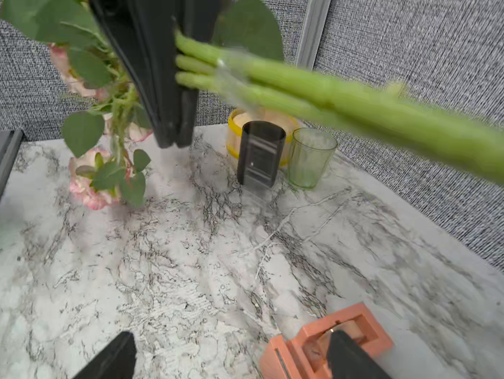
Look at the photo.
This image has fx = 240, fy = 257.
Query: Does aligning the hand with the dark cup at x=261, y=157 involve moving right? (Y/N)
Result: Y
Query: Shift needed to aim at the orange tape dispenser, excluding any forward motion?
Result: Correction is 4.9 centimetres right and 11.6 centimetres down.
Query: For alignment with the green cup at x=310, y=157, what lateral step should the arm take?
Result: It comes to 13.7 centimetres right.
Query: What distance along the pointing axis separates the jaws from the orange tape dispenser?
Result: About 6.7 centimetres.
